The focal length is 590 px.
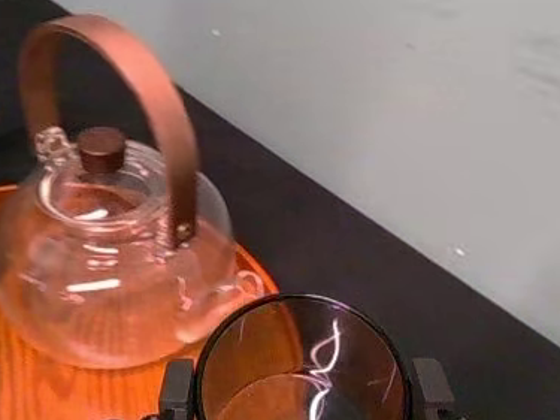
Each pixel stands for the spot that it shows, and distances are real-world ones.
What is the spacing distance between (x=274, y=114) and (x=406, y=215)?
6.14 inches

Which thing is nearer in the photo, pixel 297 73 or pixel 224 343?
pixel 224 343

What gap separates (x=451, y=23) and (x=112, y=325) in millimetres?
273

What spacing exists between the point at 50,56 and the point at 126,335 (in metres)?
0.156

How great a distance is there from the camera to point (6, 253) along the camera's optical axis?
12.80 inches

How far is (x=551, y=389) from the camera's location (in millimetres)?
369

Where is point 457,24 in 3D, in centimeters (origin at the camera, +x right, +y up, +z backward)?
(11.2, 11.7, -36.7)

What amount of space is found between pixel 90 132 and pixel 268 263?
0.169 m

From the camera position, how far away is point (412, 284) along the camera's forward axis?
0.430m

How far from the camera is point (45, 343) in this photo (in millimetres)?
325

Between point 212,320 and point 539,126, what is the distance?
22.6 centimetres

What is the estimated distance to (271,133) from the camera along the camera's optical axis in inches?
21.53

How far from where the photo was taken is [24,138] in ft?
1.724

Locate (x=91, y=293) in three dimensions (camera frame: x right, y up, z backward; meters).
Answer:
(-0.098, -0.044, -0.308)

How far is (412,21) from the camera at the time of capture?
390mm

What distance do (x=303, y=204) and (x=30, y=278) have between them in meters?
0.237

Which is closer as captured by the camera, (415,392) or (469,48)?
(415,392)

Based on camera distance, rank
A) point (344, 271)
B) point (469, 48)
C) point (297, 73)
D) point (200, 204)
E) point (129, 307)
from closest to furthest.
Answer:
point (129, 307) < point (200, 204) < point (469, 48) < point (344, 271) < point (297, 73)

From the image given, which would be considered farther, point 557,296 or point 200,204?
point 557,296

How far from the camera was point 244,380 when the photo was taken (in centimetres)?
20.5

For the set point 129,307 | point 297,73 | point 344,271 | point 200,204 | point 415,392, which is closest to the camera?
point 415,392

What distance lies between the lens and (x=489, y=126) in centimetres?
37.9

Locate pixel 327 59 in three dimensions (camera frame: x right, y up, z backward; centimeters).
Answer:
(3.7, 11.8, -45.9)
